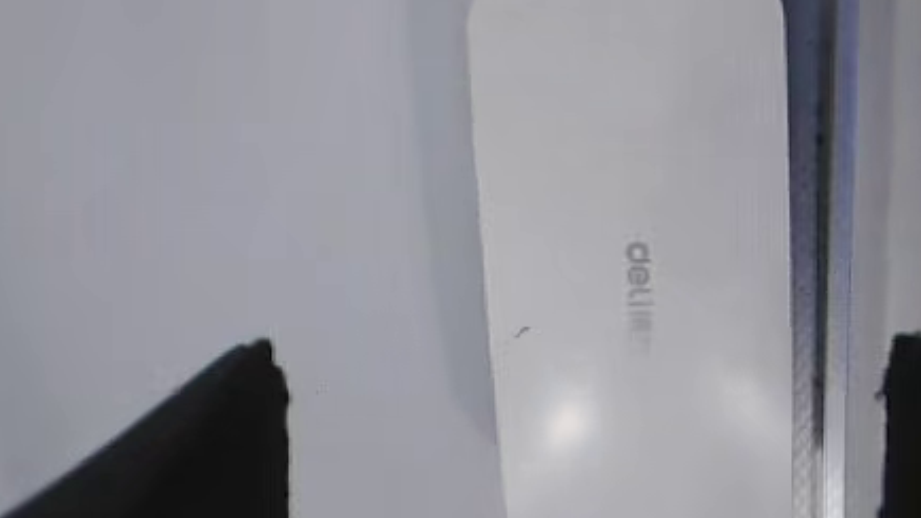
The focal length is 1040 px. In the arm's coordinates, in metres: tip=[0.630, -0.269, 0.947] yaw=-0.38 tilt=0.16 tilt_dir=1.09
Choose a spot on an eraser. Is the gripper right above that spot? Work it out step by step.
Eraser: pixel (631, 257)
Going straight down, the gripper lands at: (565, 183)
Gap right in the picture ≈ 0.014 m
Gap up in the picture ≈ -0.016 m
Picture right, in the arm's axes = (cos(yaw), sin(yaw)) = (cos(-0.38), sin(-0.38)) = (0.929, -0.371)
Picture up, in the arm's axes = (-sin(yaw), cos(yaw)) = (0.371, 0.929)
Move = gap right * picture right + gap up * picture up = 0.014 * (0.929, -0.371) + (-0.016) * (0.371, 0.929) = (0.007, -0.020) m
Target = tip + move = (0.630, -0.269) + (0.007, -0.020) = (0.637, -0.289) m
Distance to move = sqrt(0.007^2 + (-0.020)^2) = 0.021 m
Lined up (within 0.02 m)? 0.021 >= 0.02, so no
